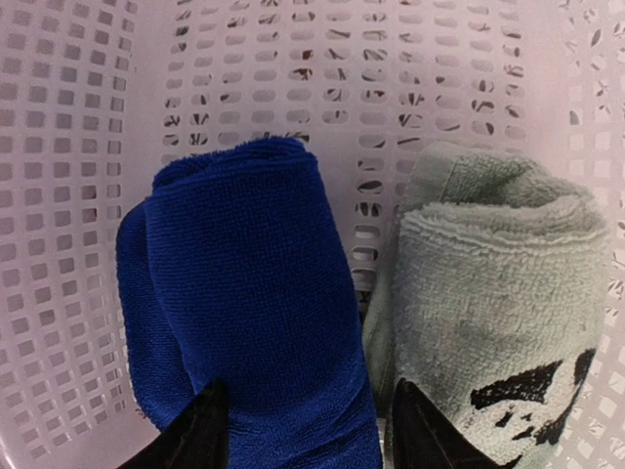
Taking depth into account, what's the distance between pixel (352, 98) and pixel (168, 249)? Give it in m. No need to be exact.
0.10 m
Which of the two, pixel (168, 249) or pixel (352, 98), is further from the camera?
Pixel (352, 98)
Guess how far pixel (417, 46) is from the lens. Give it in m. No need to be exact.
0.13 m
